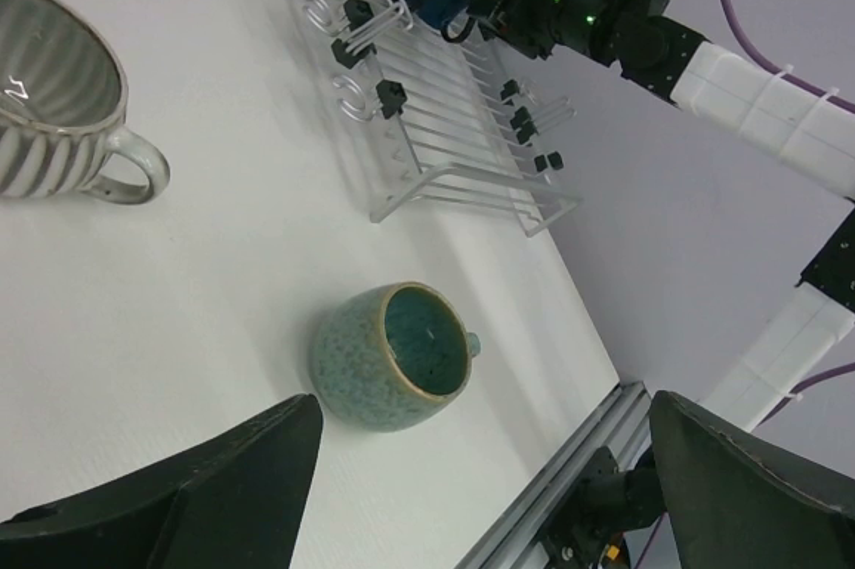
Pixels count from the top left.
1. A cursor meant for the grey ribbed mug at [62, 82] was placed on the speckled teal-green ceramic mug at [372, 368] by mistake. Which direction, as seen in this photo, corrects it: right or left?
left
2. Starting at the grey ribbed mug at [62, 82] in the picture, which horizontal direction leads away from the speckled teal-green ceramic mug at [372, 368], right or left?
left
